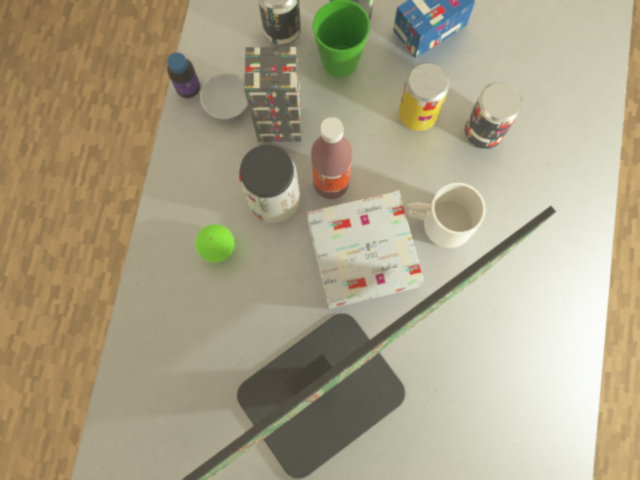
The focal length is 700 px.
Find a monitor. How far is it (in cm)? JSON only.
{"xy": [346, 399], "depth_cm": 106.2}
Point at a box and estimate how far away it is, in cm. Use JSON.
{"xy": [364, 249], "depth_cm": 105.6}
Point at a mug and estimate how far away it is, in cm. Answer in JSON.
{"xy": [452, 213], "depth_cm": 113.4}
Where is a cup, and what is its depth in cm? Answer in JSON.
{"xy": [340, 33], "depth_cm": 117.7}
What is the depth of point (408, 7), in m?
1.142
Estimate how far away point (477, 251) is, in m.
1.123
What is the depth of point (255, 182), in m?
1.001
